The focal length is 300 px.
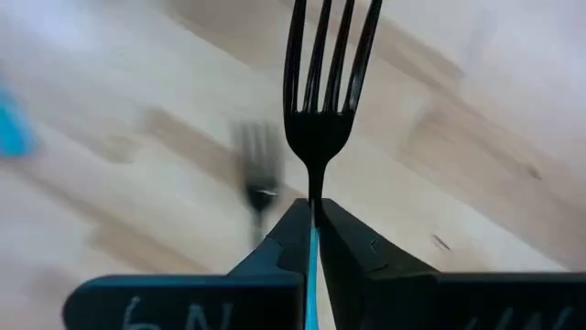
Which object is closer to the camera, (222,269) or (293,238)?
(293,238)

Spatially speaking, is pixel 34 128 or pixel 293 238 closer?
pixel 293 238

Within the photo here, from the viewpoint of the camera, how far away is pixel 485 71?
15.0 centimetres

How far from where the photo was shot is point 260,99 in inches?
6.37

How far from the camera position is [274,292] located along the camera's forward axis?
3.4cm

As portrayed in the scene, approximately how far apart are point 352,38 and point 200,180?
0.114m

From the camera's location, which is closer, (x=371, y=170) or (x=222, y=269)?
(x=371, y=170)

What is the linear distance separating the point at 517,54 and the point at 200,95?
165 mm

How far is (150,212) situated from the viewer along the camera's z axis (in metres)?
0.183

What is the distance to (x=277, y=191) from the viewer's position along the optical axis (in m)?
0.173

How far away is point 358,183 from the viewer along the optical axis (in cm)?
16.8

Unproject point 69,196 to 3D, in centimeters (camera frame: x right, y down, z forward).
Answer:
(-13.9, 2.0, 18.5)

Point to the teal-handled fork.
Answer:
(318, 136)

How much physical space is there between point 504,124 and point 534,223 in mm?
60

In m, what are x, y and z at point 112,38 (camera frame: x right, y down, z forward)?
(-0.098, -0.068, 0.161)

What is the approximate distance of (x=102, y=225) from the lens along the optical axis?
0.188 m

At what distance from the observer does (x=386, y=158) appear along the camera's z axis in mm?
163

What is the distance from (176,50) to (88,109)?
0.209 feet
